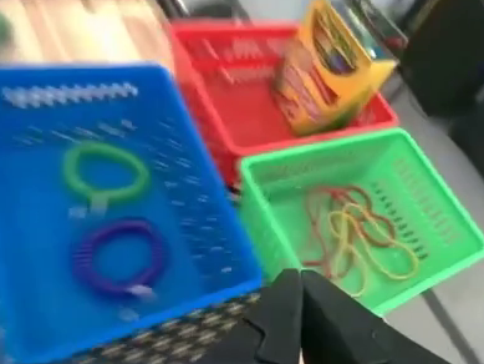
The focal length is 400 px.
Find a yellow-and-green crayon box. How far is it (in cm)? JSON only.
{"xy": [336, 69], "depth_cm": 28.9}
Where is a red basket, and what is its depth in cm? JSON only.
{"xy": [228, 52], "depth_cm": 31.1}
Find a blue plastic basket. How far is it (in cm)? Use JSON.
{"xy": [29, 111], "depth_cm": 22.6}
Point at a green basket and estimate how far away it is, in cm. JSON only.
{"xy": [375, 161], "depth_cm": 32.5}
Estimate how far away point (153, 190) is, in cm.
26.2
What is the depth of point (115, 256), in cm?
23.1
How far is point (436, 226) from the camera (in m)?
0.30
